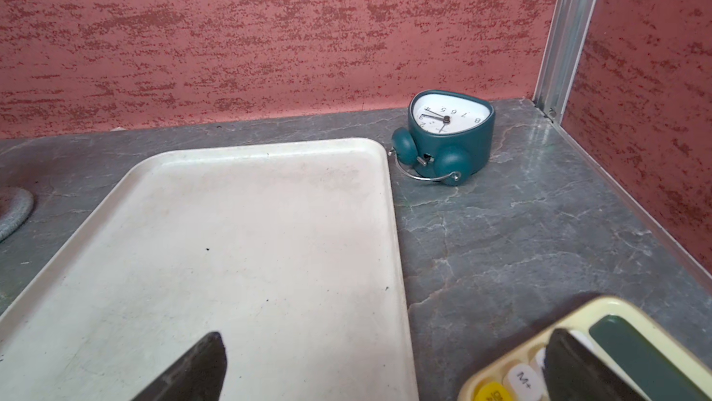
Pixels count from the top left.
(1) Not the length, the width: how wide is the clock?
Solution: 9.0 centimeters
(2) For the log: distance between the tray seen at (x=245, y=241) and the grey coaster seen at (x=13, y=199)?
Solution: 26.0 centimeters
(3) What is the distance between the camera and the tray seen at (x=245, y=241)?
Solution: 27.3 centimeters
